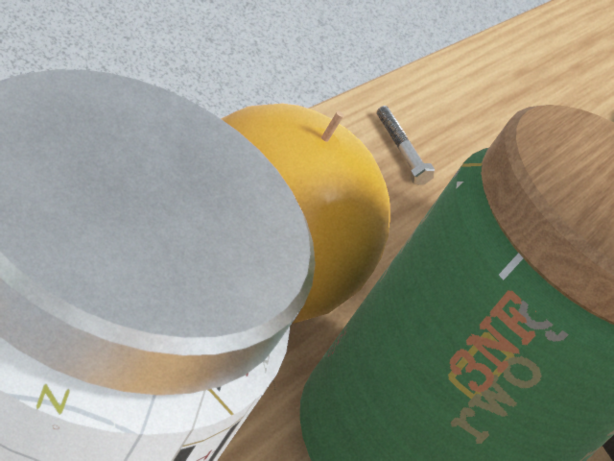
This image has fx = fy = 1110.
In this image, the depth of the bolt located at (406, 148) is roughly 46.9 cm.
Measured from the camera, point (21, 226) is 18.1 cm away.
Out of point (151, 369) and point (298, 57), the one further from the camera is point (298, 57).
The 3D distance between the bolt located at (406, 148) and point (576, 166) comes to 19.5 cm.
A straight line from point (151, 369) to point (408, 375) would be 12.1 cm long.
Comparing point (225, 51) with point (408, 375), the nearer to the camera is point (408, 375).
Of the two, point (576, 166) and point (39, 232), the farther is point (576, 166).
